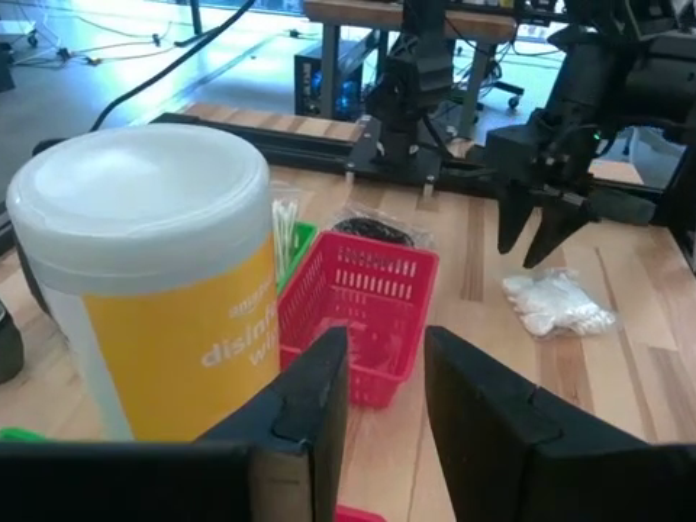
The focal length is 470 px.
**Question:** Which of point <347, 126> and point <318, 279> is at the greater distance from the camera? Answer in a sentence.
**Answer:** Point <347, 126> is the more distant one.

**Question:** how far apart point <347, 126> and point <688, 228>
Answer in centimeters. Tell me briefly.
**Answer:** Looks like 51.8 cm.

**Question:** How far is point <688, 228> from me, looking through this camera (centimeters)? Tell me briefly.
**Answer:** Roughly 57.9 cm.

